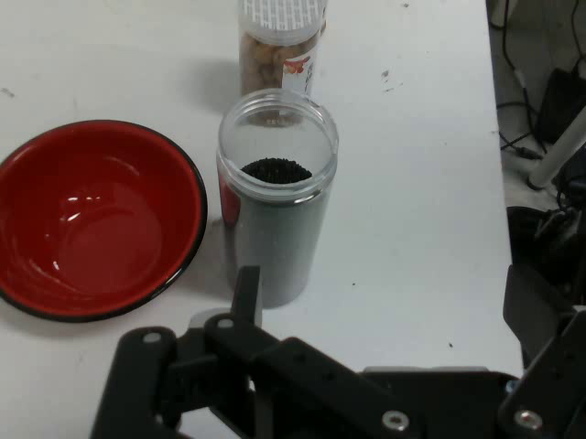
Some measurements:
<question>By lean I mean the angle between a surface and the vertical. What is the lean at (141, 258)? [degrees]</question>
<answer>87</answer>
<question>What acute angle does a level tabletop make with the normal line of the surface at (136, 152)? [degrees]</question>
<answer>25</answer>
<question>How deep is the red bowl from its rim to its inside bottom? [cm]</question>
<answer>5.6</answer>
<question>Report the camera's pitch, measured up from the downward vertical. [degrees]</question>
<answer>28</answer>
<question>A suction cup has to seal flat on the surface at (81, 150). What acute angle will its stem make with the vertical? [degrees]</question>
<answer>65</answer>
